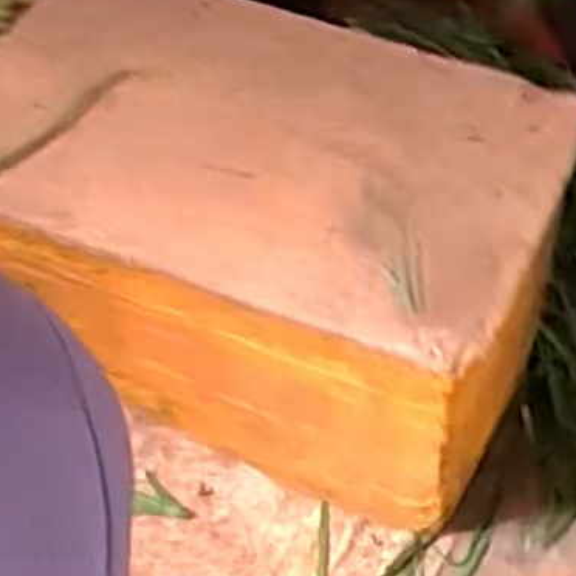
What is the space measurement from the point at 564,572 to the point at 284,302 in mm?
398

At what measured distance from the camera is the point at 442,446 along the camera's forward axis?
0.84 m

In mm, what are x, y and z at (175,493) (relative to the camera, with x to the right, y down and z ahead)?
(-104, 190, 1013)

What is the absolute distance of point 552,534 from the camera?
0.98m

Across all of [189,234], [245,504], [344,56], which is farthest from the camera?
[245,504]

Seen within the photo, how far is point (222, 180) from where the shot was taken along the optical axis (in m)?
0.84

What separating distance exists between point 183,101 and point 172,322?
6.96 inches

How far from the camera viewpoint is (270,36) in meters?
0.90

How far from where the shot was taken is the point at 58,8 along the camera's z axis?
3.074 feet

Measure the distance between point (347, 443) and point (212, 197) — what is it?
0.24m

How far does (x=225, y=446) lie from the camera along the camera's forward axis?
3.324 feet

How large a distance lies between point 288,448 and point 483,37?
45.0 cm

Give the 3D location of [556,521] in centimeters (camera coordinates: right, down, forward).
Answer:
(25.0, 21.7, 99.1)

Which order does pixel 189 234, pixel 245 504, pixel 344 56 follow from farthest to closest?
pixel 245 504
pixel 344 56
pixel 189 234

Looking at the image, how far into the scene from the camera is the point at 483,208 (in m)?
0.82

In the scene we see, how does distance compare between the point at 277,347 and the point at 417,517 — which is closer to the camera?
the point at 277,347

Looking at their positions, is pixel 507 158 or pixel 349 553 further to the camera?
pixel 349 553

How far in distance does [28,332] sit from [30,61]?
2.137 ft

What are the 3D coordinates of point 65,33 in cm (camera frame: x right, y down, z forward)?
(-17.5, -20.1, 90.7)

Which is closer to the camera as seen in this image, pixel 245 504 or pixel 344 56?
pixel 344 56

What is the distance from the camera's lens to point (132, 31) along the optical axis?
0.91 m

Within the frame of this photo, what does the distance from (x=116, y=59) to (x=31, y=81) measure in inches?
2.66

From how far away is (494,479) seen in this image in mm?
1026
